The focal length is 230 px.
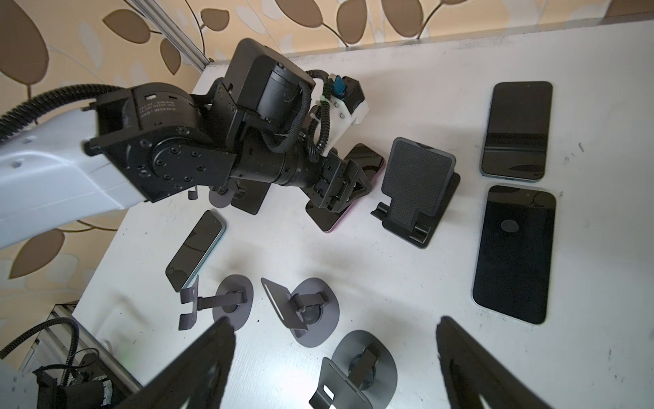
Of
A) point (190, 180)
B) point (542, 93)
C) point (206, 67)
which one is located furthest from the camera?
point (206, 67)

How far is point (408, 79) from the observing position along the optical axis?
427 mm

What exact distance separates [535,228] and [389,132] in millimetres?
238

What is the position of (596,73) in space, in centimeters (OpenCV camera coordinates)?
(36.8, -16.4, 31.9)

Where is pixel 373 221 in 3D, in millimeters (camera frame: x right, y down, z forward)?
(64, 31, 357)

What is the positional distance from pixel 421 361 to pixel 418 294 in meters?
0.070

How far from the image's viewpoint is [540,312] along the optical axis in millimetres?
253

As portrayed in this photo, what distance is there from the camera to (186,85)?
0.734m

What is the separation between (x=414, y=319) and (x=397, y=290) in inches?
1.46

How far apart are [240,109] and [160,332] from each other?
0.455 m

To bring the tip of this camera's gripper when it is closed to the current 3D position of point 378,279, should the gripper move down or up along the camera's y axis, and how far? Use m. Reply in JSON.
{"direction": "down", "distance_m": 0.055}

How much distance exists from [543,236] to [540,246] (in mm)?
12

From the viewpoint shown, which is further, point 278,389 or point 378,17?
point 378,17

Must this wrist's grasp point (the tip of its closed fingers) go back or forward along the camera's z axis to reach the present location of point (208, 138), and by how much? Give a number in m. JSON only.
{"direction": "forward", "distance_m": 0.100}

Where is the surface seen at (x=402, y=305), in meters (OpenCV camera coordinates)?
(0.093, 0.130, 0.303)

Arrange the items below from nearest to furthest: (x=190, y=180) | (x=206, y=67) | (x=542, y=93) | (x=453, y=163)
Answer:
(x=190, y=180) < (x=453, y=163) < (x=542, y=93) < (x=206, y=67)

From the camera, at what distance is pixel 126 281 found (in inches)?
20.14

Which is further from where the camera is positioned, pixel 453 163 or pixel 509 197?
pixel 509 197

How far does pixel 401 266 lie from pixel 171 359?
0.425 metres

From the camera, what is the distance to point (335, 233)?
1.223ft

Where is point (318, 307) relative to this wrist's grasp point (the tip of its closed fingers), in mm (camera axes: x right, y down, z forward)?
(-20, 97, 240)

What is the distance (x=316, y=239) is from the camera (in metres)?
0.381

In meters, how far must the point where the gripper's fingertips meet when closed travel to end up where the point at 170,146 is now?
0.173

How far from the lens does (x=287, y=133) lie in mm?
228

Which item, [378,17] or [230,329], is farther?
[378,17]

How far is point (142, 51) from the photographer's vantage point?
0.623 m

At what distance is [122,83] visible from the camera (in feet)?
1.959
